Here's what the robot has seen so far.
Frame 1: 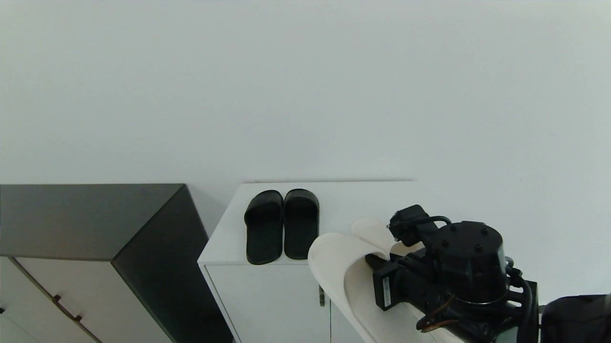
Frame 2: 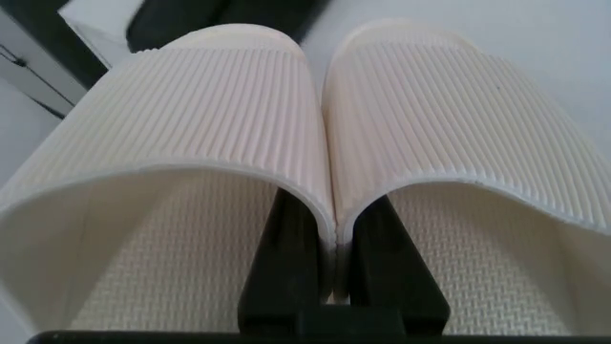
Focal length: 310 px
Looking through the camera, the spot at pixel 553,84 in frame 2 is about 0.299 m away.
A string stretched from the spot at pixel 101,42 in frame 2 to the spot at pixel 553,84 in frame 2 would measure 0.501 m.
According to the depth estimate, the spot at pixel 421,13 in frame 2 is 0.354 m from the camera.
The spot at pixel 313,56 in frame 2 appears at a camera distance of 0.345 m.
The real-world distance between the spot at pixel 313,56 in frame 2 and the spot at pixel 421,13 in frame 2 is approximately 0.135 m.
